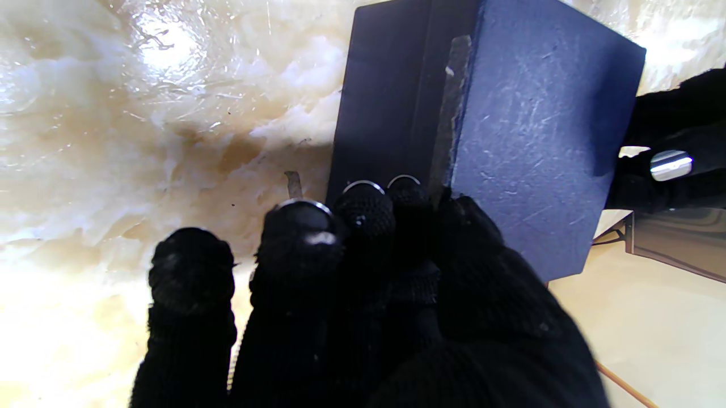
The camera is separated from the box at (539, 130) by 13 centimeters.
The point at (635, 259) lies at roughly 50 centimeters from the camera.
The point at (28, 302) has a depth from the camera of 14 centimeters.
